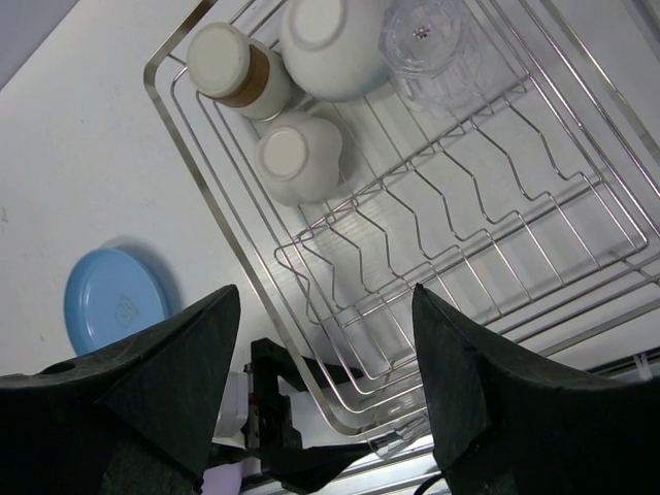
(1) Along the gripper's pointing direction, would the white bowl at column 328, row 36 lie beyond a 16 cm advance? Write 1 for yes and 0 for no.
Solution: 1
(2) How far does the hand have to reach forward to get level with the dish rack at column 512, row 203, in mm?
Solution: 194 mm
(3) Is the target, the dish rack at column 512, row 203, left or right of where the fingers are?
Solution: Right
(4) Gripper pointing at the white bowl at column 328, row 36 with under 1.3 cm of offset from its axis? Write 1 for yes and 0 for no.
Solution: 0
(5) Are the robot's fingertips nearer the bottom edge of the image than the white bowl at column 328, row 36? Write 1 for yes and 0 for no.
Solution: 1
